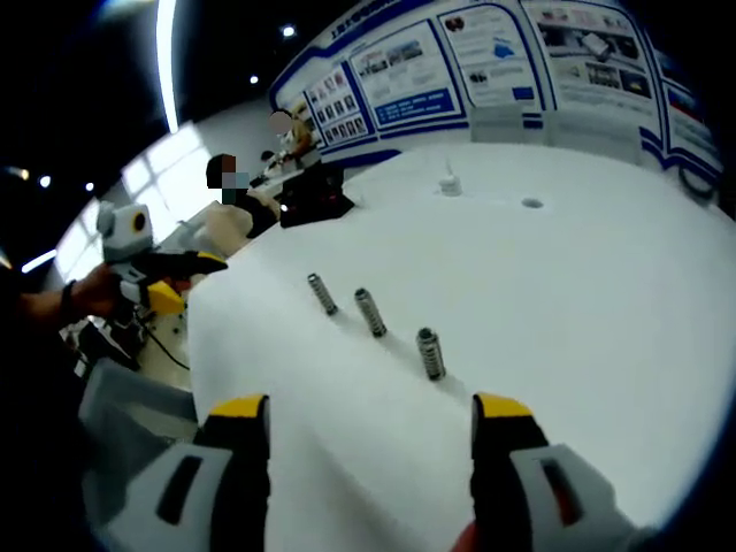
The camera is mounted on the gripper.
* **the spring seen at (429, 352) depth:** 163 mm
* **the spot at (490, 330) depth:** 203 mm
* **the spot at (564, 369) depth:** 143 mm
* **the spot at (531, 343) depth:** 175 mm
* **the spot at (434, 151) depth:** 878 mm
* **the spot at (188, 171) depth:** 2889 mm
